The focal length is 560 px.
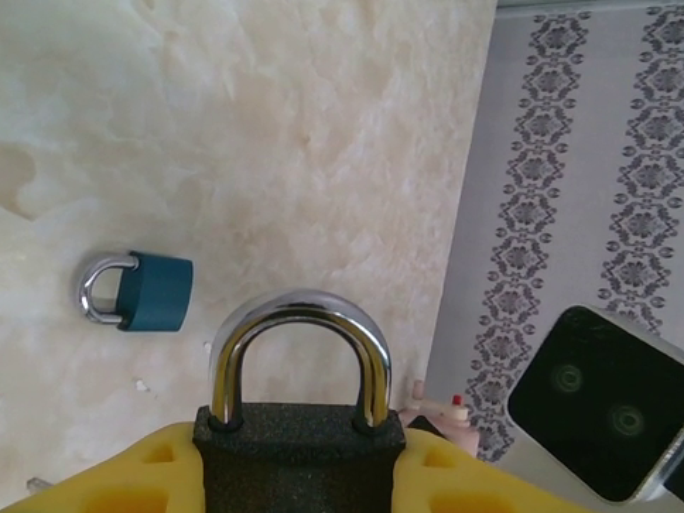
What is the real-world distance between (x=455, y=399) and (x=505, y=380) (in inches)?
5.91

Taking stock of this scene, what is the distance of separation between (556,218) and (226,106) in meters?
0.551

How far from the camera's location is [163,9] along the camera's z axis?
25.2 centimetres

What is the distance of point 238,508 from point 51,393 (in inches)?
7.27

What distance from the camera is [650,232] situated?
69.0 centimetres

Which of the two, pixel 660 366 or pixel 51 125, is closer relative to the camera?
pixel 660 366

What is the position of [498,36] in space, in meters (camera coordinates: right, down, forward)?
(0.218, -0.310, 0.803)

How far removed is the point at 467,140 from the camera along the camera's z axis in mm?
712

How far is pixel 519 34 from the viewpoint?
0.791 m

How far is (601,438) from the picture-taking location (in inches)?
6.20

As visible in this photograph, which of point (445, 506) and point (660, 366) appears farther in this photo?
point (660, 366)

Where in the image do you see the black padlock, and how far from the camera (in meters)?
(300, 476), 0.079 meters

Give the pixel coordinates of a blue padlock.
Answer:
(154, 291)

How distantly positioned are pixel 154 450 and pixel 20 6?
18.7cm

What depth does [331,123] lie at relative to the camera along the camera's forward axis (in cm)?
40.7

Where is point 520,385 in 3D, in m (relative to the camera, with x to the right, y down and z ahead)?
(0.054, 0.039, 0.174)

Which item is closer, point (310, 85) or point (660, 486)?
point (660, 486)

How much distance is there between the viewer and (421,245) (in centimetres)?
62.1

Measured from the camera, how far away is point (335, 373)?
1.552 ft
